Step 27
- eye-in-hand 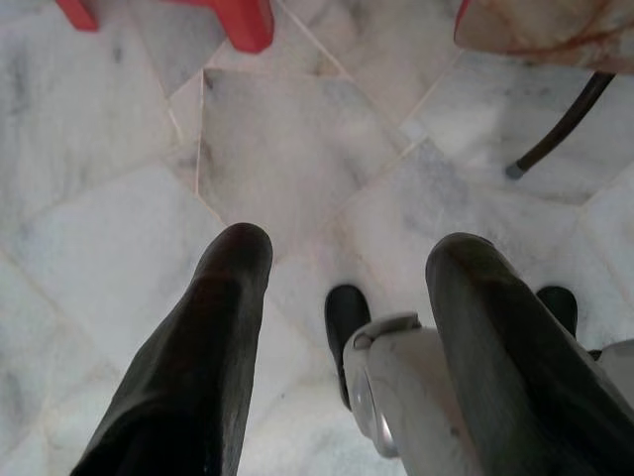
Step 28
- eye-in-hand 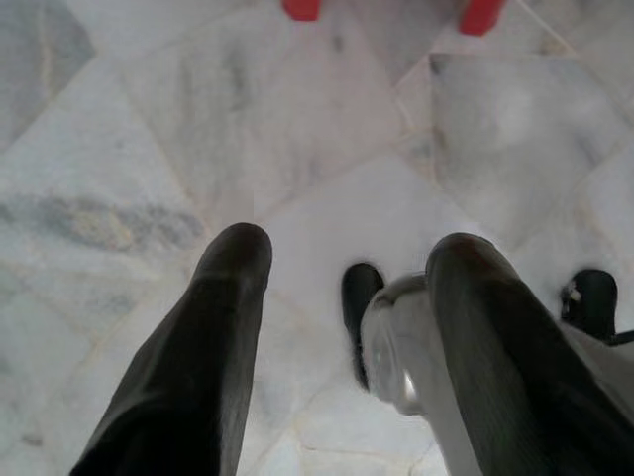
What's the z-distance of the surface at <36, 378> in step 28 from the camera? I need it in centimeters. 65.7
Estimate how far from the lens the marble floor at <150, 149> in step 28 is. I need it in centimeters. 65.9
